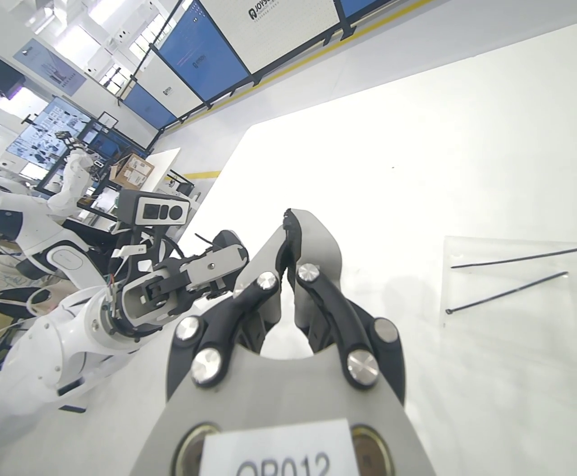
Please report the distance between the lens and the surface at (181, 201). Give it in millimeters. About 252 millimeters from the camera.
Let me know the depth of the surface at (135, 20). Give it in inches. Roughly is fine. I'd say 135 inches.
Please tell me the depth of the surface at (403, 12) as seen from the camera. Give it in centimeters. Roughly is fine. It's roughly 164 centimeters from the lens.
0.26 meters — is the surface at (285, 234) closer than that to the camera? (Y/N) Y
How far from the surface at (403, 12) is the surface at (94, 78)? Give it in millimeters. About 4858 millimeters apart.
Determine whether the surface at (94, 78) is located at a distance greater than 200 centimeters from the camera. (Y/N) Y
